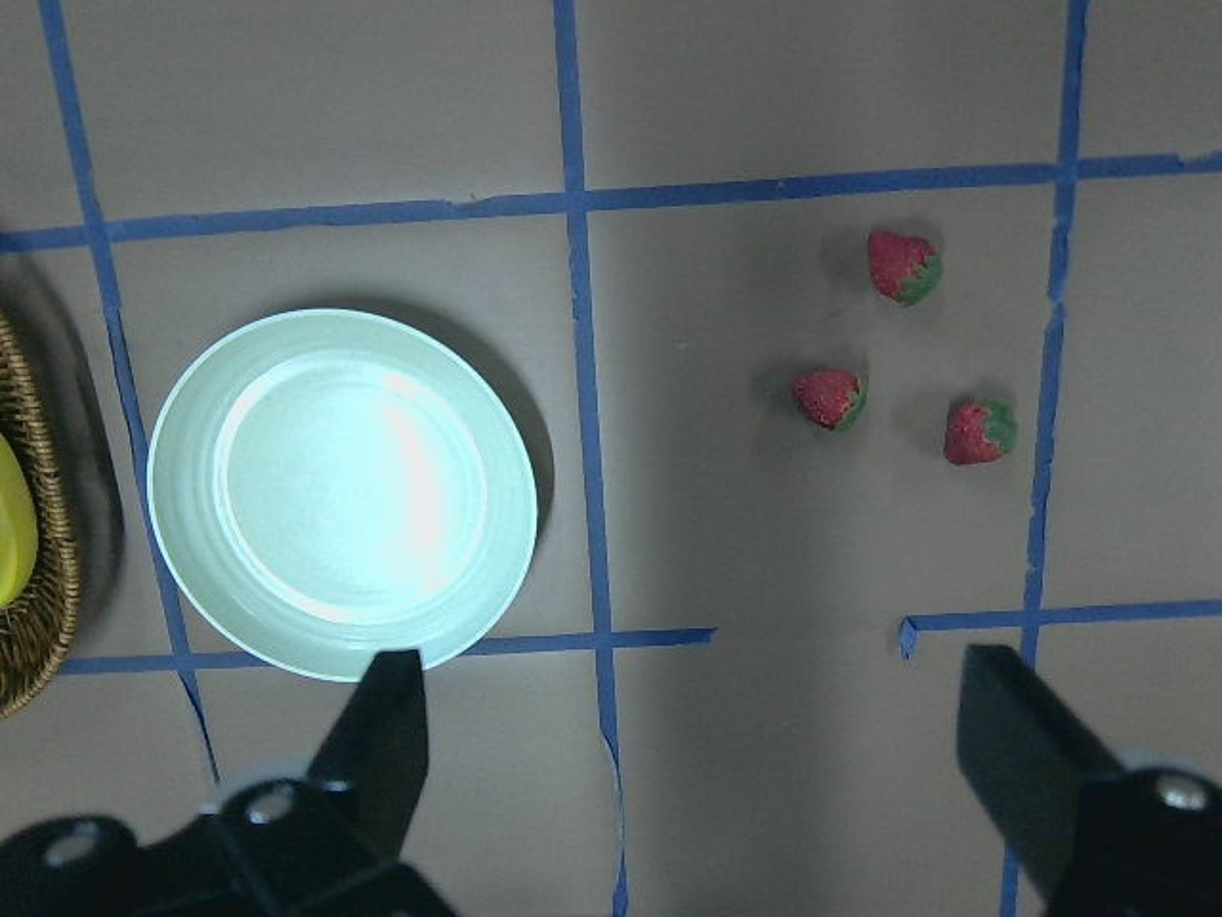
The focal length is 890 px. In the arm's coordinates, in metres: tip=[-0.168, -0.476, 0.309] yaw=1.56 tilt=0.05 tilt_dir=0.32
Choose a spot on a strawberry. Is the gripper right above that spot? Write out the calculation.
Strawberry: pixel (905, 266)
Spot straight below the gripper: (653, 381)
Gap right in the picture ≈ 0.117 m
Gap up in the picture ≈ 0.057 m
Picture right, in the arm's axes = (cos(yaw), sin(yaw)) = (cos(1.56), sin(1.56)) = (0.011, 1.000)
Picture up, in the arm's axes = (-sin(yaw), cos(yaw)) = (-1.000, 0.011)
Move = gap right × picture right + gap up × picture up = 0.117 × (0.011, 1.000) + 0.057 × (-1.000, 0.011) = (-0.056, 0.118) m
Goal = tip + move = (-0.168, -0.476) + (-0.056, 0.118) = (-0.224, -0.358) m
Length of the move = √((-0.056)² + 0.118²) = 0.131 m
Lined up (within 0.02 m)? 0.131 ≥ 0.02, so no
